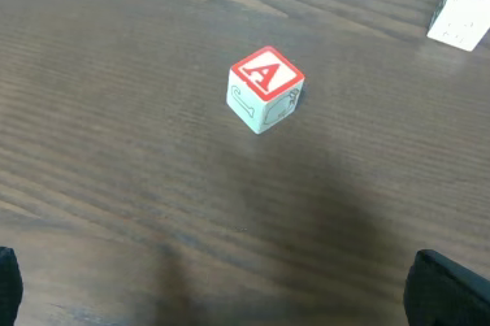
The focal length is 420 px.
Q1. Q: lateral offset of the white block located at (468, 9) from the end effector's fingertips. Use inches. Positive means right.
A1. +6.4

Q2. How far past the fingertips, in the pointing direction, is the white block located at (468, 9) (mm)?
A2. 196

